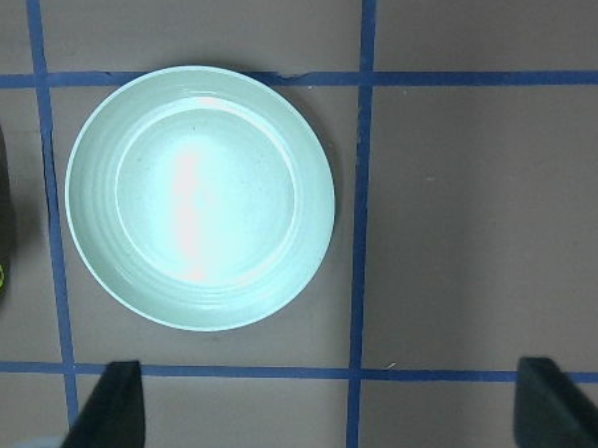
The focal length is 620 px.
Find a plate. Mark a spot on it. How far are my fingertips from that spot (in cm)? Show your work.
Where the fingertips would meet: pixel (328, 371), depth: about 15.9 cm
Plate: pixel (200, 192), depth: about 46.8 cm
Forward = object depth - fingertip depth = 46.8 - 15.9 = 30.9 cm
Right of the fingertips: about -7.4 cm
Down from the fingertips: about -6.0 cm
Straight-line distance = sqrt(forward^2 + right^2 + down^2) = sqrt(30.9^2 + (-7.4)^2 + (-6.0)^2) = 32.3 cm
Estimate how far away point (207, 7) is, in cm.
43.9
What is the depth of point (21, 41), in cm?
45.1
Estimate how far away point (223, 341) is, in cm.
50.6
